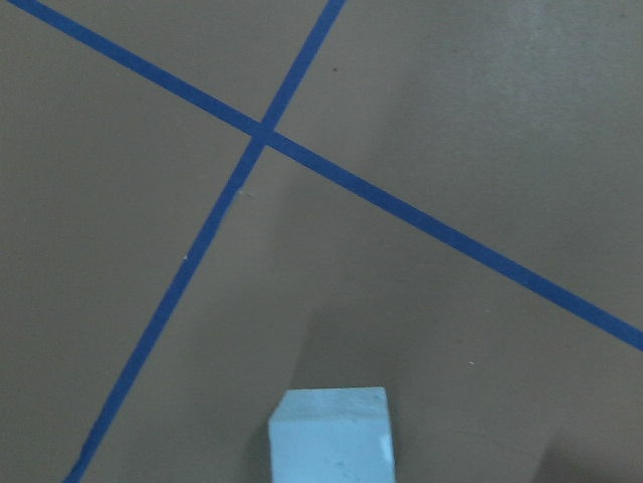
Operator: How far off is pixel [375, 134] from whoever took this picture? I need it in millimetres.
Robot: Roughly 271 millimetres from the viewpoint.
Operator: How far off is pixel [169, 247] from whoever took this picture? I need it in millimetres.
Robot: Roughly 281 millimetres from the viewpoint.
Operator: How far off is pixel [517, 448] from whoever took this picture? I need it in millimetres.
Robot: Roughly 261 millimetres from the viewpoint.
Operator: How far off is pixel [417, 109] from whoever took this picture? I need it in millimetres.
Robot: Roughly 269 millimetres from the viewpoint.
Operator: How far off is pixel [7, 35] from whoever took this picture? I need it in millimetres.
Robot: Roughly 293 millimetres from the viewpoint.
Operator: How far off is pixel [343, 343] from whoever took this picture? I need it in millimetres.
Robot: Roughly 270 millimetres from the viewpoint.
